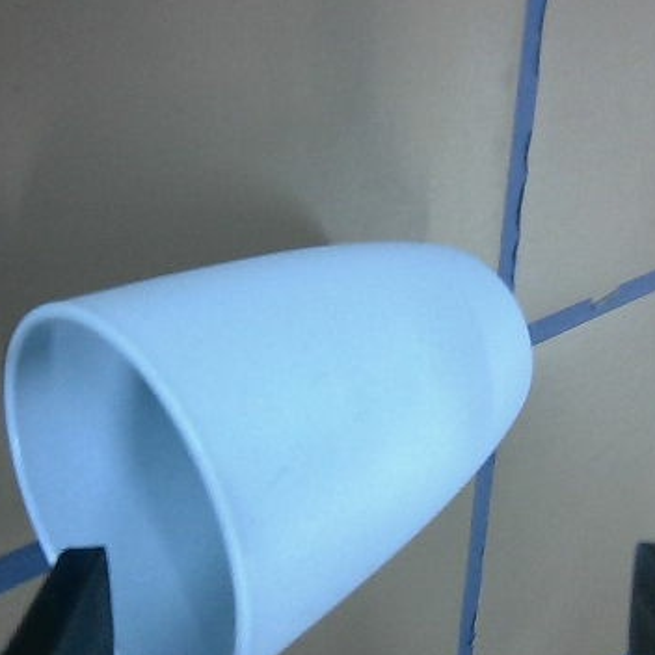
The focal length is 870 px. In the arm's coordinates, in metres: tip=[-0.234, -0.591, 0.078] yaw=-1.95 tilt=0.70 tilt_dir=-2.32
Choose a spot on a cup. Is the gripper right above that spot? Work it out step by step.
Cup: at (252, 425)
Going straight down, the gripper lands at: (355, 546)
Offset right in the image: about -0.017 m
Offset up in the image: about 0.030 m
Image right, in the arm's axes = (cos(yaw), sin(yaw)) = (cos(-1.95), sin(-1.95)) = (-0.370, -0.929)
Image up, in the arm's axes = (-sin(yaw), cos(yaw)) = (0.929, -0.370)
Move = offset right * image right + offset up * image up = -0.017 * (-0.370, -0.929) + 0.030 * (0.929, -0.370) = (0.034, 0.005) m
New position = tip + move = (-0.234, -0.591) + (0.034, 0.005) = (-0.200, -0.586) m
Length of the move = sqrt(0.034^2 + 0.005^2) = 0.034 m
Lined up (within 0.02 m)? 0.034 >= 0.02, so no
